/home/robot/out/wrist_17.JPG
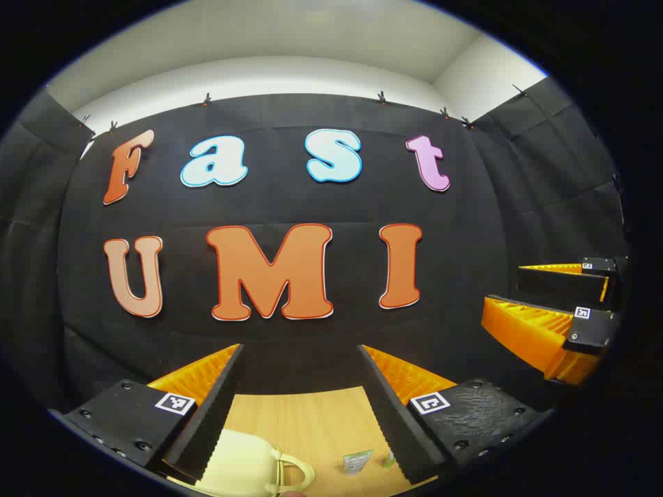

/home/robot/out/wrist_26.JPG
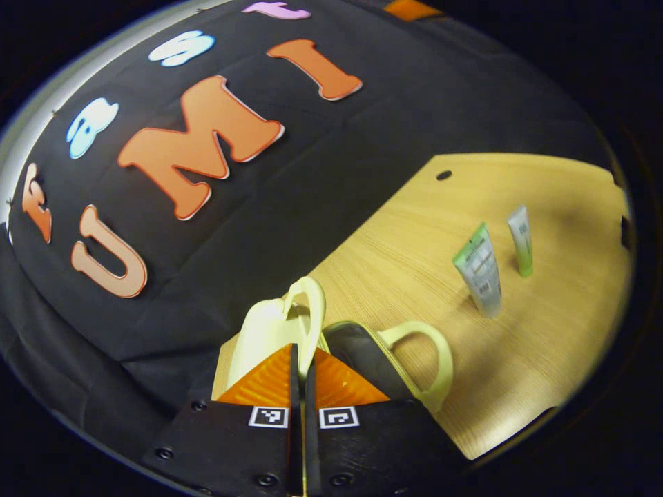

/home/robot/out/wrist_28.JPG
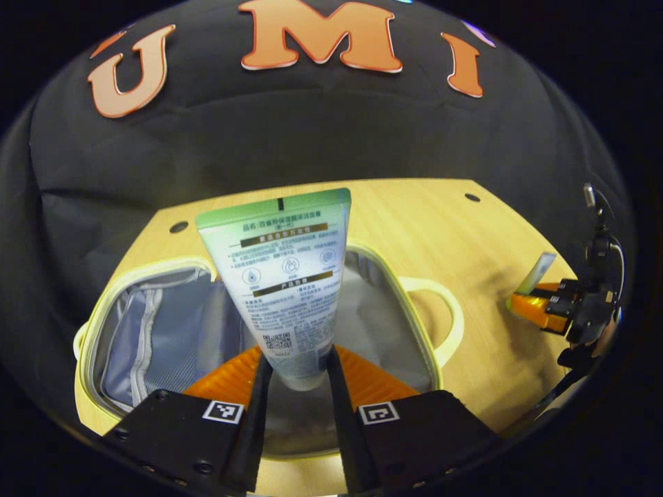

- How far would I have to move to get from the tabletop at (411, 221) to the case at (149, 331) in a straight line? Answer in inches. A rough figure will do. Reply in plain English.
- The real-world distance between the tabletop at (411, 221) and the case at (149, 331) is approximately 23 in.
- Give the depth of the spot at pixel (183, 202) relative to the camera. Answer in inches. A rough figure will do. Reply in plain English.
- From the viewpoint of this photo, the spot at pixel (183, 202) is 22 in away.
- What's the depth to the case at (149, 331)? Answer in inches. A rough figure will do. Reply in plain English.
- The camera is separated from the case at (149, 331) by 9 in.
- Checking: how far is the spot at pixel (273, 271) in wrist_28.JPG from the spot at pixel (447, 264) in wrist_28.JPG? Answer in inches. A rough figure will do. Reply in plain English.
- A straight line from the spot at pixel (273, 271) in wrist_28.JPG to the spot at pixel (447, 264) in wrist_28.JPG would be 16 in long.
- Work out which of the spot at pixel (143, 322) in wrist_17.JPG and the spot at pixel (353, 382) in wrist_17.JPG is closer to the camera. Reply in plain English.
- Of the spot at pixel (143, 322) in wrist_17.JPG and the spot at pixel (353, 382) in wrist_17.JPG, the lower depth value goes to the spot at pixel (143, 322) in wrist_17.JPG.
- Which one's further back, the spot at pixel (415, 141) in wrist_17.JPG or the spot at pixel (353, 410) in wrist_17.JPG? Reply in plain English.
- Comparing the spot at pixel (415, 141) in wrist_17.JPG with the spot at pixel (353, 410) in wrist_17.JPG, the object at greater depth is the spot at pixel (415, 141) in wrist_17.JPG.
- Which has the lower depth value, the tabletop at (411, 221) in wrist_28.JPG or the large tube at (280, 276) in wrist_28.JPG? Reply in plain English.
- Of the tabletop at (411, 221) in wrist_28.JPG and the large tube at (280, 276) in wrist_28.JPG, nearest the camera position is the large tube.
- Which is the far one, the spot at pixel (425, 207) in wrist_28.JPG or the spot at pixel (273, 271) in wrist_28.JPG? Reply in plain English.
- Between the spot at pixel (273, 271) in wrist_28.JPG and the spot at pixel (425, 207) in wrist_28.JPG, the one that lies farther from the camera is the spot at pixel (425, 207) in wrist_28.JPG.
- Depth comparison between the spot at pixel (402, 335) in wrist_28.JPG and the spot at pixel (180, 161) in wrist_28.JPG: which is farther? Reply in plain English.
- In terms of distance to the camera, between the spot at pixel (402, 335) in wrist_28.JPG and the spot at pixel (180, 161) in wrist_28.JPG the larger belongs to the spot at pixel (180, 161) in wrist_28.JPG.
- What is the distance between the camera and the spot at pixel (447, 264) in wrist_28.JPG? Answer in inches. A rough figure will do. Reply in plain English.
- The distance between the lens and the spot at pixel (447, 264) in wrist_28.JPG is 15 in.
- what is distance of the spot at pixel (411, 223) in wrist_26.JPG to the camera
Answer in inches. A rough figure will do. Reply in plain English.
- The scene depth at the spot at pixel (411, 223) in wrist_26.JPG is 22 in.
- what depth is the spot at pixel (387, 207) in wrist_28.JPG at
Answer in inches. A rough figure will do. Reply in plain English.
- From where the picture was taken, the spot at pixel (387, 207) in wrist_28.JPG is about 22 in away.
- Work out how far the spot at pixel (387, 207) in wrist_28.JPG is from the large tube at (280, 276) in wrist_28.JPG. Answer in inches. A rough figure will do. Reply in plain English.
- The vector from the spot at pixel (387, 207) in wrist_28.JPG to the large tube at (280, 276) in wrist_28.JPG has a length of 20 in.
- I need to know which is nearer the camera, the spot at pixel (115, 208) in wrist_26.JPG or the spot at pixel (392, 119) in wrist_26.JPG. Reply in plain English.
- Comparing the spot at pixel (115, 208) in wrist_26.JPG and the spot at pixel (392, 119) in wrist_26.JPG, the smaller distance from the camera belongs to the spot at pixel (115, 208) in wrist_26.JPG.
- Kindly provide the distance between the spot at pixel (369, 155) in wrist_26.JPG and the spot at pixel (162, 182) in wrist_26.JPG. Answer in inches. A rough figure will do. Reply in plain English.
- The segment joining the spot at pixel (369, 155) in wrist_26.JPG and the spot at pixel (162, 182) in wrist_26.JPG has a length of 24 in.
